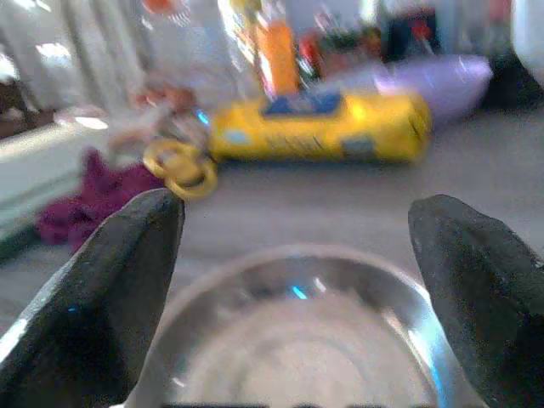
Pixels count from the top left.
* **point-to-point distance the spot at (143, 272)–the spot at (19, 229) (centimeters):** 33.0
* **dist the spot at (76, 29) to the spot at (338, 371) (centimeters):** 106.9
* **depth of the spot at (275, 125) (centimeters):** 38.3
* **depth of the spot at (427, 264) (centimeters):** 9.2
* **estimated depth of the spot at (141, 280) (centimeters):** 7.0
* **camera-nearest of the spot at (19, 229) and the spot at (76, 29):** spot at (19, 229)
* **the spot at (143, 272) camera range (centimeters):** 7.1
